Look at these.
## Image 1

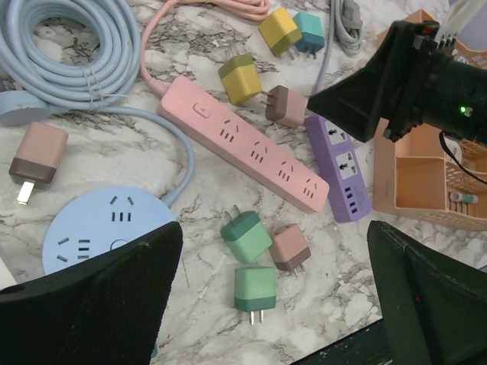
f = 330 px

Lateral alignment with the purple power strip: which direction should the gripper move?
Right.
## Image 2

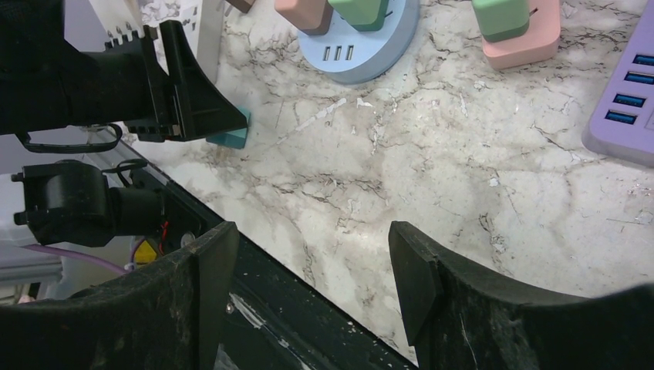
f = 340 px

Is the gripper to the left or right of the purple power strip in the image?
Left.
